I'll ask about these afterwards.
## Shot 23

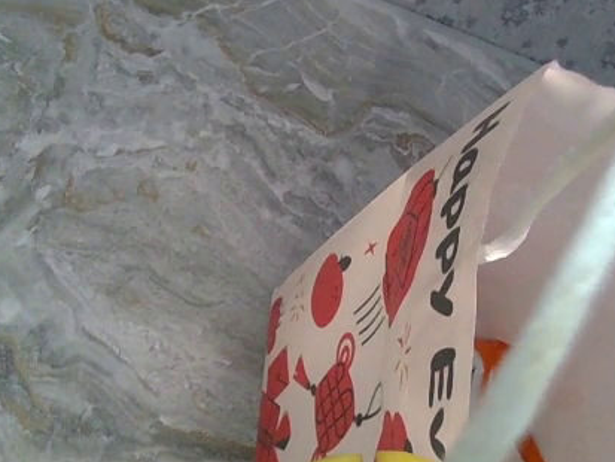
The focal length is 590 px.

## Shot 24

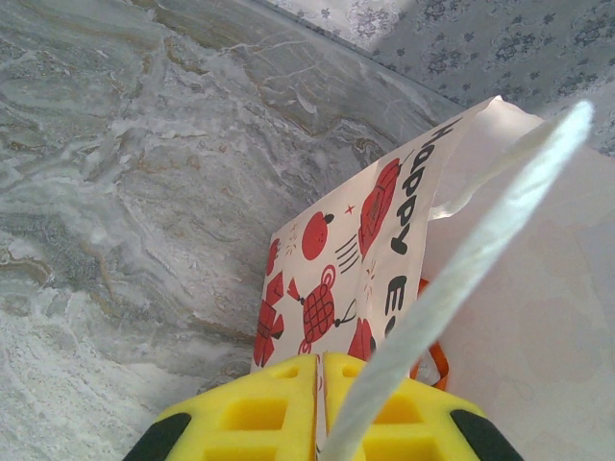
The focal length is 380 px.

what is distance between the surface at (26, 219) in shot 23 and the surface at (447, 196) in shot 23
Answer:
284 mm.
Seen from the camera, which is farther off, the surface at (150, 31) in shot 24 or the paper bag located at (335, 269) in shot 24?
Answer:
The surface at (150, 31) in shot 24.
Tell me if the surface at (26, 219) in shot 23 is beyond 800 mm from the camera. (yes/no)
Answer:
No.
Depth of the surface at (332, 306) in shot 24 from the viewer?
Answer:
224 mm.
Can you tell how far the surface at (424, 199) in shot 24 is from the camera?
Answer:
157 mm.
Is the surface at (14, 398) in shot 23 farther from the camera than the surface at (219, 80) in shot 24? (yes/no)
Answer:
No.
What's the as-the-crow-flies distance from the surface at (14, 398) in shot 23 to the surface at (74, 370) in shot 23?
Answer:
32 mm.
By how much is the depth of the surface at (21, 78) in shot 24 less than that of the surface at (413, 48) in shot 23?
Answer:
181 mm.
